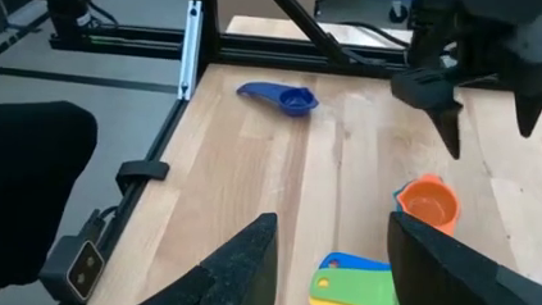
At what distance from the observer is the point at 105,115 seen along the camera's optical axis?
2027mm

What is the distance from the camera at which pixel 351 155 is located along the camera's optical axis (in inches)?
21.42

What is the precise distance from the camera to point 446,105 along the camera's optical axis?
1.196ft

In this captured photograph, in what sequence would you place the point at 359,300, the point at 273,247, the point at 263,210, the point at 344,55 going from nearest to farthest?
the point at 273,247 < the point at 359,300 < the point at 263,210 < the point at 344,55

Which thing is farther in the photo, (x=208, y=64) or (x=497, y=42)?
(x=208, y=64)

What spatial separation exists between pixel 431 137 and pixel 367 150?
9.9 centimetres

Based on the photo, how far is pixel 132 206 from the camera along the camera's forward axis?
0.482 m

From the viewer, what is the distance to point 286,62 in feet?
2.274

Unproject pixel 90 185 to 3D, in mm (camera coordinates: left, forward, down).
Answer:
(711, 1681, 129)

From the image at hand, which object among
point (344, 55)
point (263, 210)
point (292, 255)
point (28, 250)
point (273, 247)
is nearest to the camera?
point (273, 247)

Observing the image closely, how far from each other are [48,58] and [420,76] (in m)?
2.555

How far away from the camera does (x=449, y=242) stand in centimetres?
8.3

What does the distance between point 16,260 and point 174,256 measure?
2.025 ft

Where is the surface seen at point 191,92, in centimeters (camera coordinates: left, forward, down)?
(12.1, 64.8, -9.1)

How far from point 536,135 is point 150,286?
0.543 m

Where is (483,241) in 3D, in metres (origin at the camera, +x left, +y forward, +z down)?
(-0.232, 0.440, 0.097)

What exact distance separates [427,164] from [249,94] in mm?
283

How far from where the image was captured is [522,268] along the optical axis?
0.414 m

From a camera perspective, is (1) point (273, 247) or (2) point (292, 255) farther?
(2) point (292, 255)

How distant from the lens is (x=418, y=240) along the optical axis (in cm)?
8.5

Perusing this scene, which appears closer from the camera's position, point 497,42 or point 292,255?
point 497,42

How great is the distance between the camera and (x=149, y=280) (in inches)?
16.18

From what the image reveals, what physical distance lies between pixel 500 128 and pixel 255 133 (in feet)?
1.152
